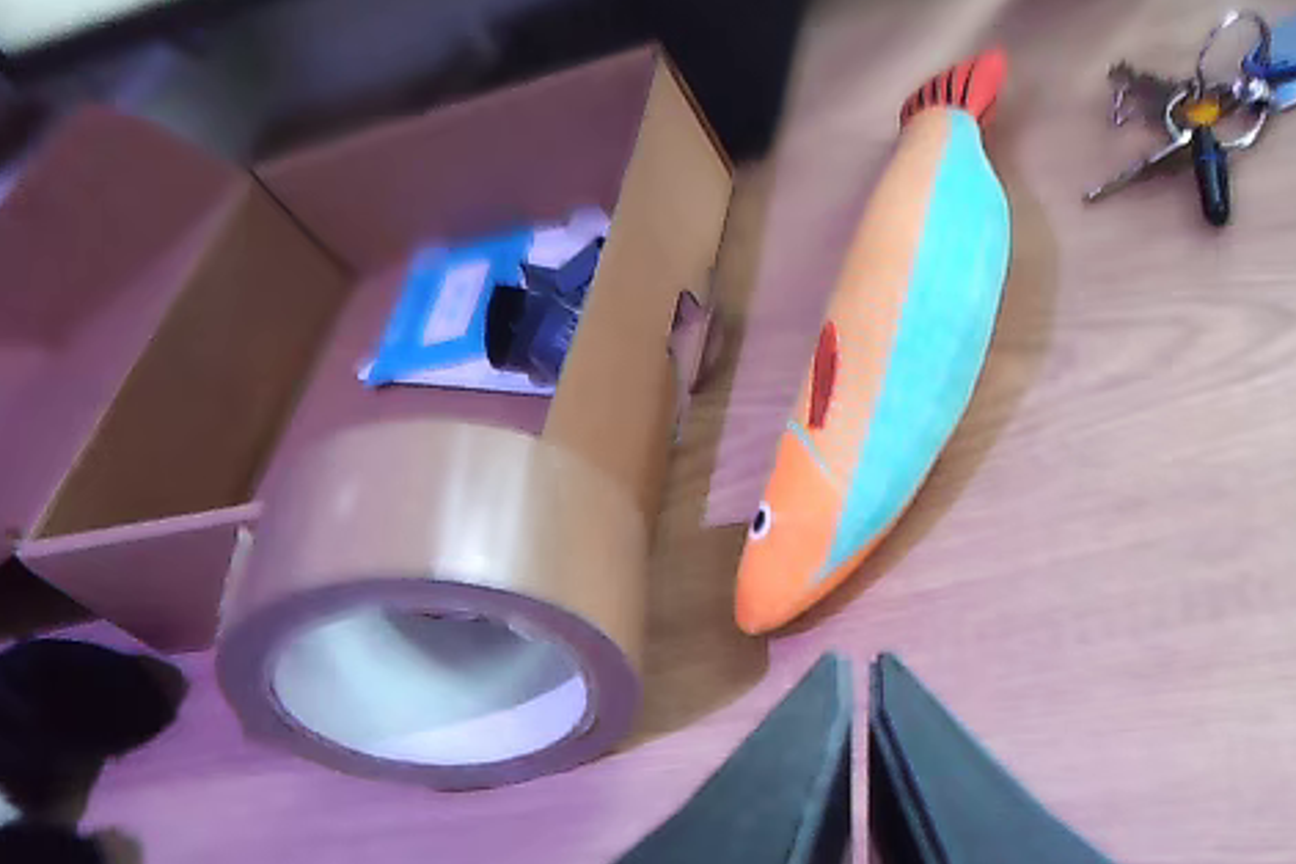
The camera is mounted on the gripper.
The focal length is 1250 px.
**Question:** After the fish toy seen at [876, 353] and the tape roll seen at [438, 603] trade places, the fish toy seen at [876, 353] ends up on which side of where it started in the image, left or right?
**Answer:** left

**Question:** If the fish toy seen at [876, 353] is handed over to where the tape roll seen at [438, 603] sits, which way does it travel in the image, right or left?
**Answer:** left

